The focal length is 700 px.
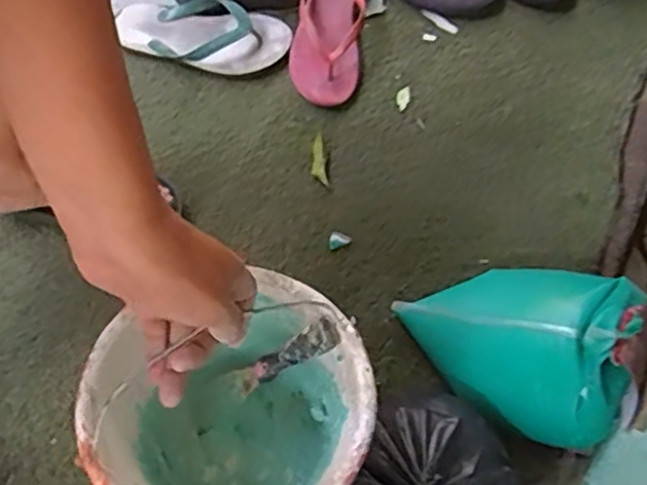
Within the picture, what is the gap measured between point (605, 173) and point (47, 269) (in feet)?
2.387

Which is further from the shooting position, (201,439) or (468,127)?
(468,127)

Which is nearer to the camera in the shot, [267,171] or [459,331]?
[459,331]

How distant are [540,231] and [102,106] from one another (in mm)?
655

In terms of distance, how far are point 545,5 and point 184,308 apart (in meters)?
0.817

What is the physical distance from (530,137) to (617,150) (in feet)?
0.377

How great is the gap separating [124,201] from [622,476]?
519 millimetres

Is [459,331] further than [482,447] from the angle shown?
Yes

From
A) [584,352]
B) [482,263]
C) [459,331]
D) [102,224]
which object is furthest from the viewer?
[482,263]

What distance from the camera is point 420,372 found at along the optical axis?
81.8cm

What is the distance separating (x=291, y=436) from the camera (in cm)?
72.2

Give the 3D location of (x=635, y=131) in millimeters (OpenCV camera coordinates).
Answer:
(424, -152, 940)

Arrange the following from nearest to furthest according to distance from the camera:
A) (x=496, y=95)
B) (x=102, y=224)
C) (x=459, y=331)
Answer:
(x=102, y=224) < (x=459, y=331) < (x=496, y=95)

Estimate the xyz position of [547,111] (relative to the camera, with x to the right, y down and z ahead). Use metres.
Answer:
(0.302, -0.176, 0.935)

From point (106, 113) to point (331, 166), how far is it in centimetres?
58.5

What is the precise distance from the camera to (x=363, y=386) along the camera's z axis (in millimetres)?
609

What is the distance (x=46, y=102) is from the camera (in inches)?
13.58

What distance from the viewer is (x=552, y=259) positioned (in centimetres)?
85.9

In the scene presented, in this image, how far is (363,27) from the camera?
3.288 feet

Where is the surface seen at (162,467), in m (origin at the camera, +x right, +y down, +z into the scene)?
(-0.158, 0.220, 0.692)

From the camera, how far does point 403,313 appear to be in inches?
33.07

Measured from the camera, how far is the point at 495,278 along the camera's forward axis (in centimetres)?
82.7

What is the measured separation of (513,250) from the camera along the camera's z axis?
0.870 metres
